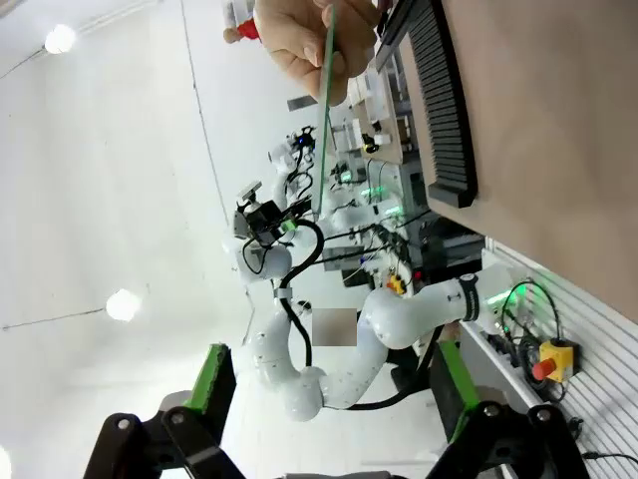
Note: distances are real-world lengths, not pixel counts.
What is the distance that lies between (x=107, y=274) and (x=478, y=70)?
562.6 centimetres

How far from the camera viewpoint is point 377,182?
244.9 centimetres

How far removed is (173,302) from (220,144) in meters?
2.46

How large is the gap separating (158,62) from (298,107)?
10.894 feet

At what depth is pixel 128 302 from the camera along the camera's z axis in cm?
334.9

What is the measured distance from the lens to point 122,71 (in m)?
4.10

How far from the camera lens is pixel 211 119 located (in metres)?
4.52

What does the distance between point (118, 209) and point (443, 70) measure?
509.1 cm

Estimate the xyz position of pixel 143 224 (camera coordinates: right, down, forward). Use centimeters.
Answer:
(-255.1, -31.7, 473.7)

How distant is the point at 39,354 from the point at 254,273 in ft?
14.98

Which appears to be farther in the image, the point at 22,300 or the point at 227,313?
the point at 227,313

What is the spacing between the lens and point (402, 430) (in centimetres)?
267.2

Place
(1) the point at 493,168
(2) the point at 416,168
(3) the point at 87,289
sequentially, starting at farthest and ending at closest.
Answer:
(3) the point at 87,289, (2) the point at 416,168, (1) the point at 493,168

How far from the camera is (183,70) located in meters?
4.25

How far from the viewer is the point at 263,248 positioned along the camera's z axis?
2.935 feet

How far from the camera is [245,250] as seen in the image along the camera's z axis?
34.22 inches

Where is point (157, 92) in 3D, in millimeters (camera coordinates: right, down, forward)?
(-2244, -2112, 4273)

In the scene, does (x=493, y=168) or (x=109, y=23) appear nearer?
(x=493, y=168)

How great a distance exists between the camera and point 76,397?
3.49 metres

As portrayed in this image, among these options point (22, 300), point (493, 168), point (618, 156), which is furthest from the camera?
point (22, 300)

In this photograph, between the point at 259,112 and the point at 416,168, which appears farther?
the point at 259,112

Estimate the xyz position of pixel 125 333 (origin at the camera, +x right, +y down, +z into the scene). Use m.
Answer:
(-3.161, 1.420, 5.108)

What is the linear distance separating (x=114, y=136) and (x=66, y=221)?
152.3 centimetres
